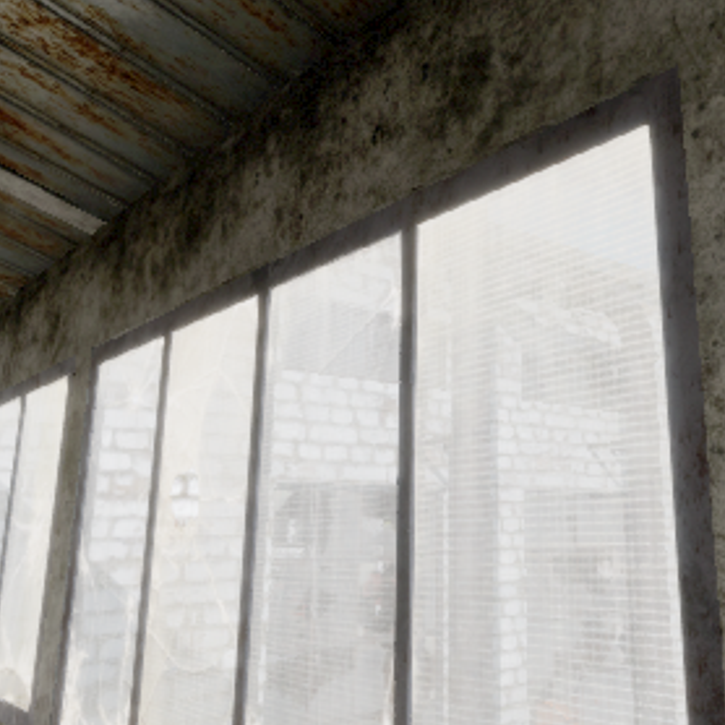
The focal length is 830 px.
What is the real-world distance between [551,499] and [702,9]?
38481mm

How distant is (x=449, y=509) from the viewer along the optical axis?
38.8ft

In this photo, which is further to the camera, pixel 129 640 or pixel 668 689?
pixel 668 689

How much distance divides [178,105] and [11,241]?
1890mm

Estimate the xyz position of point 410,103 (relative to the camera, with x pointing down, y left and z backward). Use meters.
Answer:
(-0.64, -0.13, -2.03)

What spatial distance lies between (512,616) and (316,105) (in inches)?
474

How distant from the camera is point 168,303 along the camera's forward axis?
3168 millimetres

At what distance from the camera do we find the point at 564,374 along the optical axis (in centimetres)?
2399

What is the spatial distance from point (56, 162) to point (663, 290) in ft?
9.51

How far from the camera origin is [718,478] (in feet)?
3.91

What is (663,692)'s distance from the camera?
13094mm

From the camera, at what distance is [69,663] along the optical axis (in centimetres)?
353

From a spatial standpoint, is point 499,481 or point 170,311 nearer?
point 170,311

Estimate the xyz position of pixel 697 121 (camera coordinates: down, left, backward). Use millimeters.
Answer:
(-405, -562, -1296)

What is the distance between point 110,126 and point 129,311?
719 millimetres

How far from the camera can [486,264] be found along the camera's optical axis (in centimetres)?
1230

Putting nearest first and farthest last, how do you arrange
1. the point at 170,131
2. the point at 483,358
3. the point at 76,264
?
the point at 170,131 < the point at 76,264 < the point at 483,358

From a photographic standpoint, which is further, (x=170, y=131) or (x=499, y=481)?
(x=499, y=481)

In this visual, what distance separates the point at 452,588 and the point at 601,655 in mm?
24940

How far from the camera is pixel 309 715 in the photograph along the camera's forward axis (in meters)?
27.0

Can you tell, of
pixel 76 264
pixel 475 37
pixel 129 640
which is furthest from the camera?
pixel 129 640

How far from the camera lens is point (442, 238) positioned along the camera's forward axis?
44.5 ft

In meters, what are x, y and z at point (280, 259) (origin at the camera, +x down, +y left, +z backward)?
(-0.31, 0.22, -2.50)
